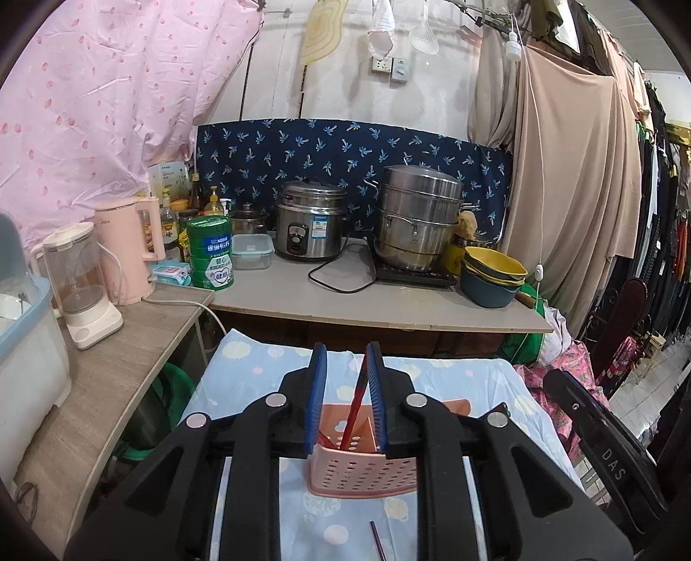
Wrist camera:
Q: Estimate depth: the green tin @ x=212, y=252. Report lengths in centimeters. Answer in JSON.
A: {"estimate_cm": 61.5}
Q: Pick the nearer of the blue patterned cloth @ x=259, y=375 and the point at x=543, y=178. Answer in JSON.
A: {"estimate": "blue patterned cloth @ x=259, y=375"}
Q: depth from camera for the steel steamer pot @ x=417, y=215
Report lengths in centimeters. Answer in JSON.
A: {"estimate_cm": 75.7}
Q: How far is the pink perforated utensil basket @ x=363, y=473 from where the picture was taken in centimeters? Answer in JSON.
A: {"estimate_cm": 23.3}
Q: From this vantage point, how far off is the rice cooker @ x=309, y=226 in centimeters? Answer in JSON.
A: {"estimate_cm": 84.4}
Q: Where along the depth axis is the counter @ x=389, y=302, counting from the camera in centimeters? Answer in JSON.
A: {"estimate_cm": 74.1}
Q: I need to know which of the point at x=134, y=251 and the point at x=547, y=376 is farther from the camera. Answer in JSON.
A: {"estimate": "point at x=134, y=251"}
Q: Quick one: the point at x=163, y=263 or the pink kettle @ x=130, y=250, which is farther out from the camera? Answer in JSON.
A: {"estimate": "point at x=163, y=263"}
